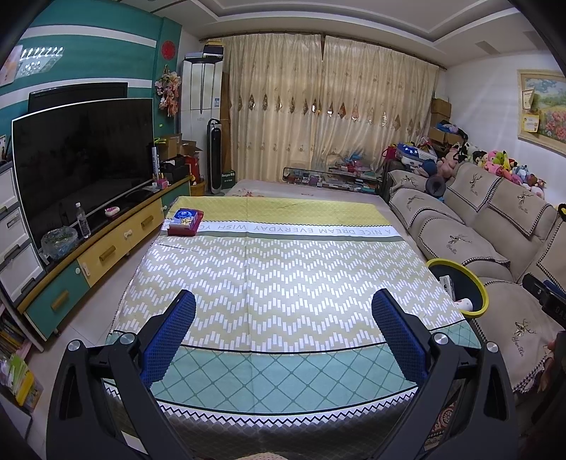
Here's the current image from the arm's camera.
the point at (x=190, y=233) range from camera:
0.5 meters
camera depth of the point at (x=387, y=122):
2.5 meters
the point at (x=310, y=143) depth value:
2.9 meters
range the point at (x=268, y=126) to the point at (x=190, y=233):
2.7 meters
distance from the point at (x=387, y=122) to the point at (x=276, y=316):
3.1 meters
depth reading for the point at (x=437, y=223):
1.3 meters
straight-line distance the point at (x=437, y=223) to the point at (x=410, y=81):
2.3 meters
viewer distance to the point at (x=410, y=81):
2.1 meters
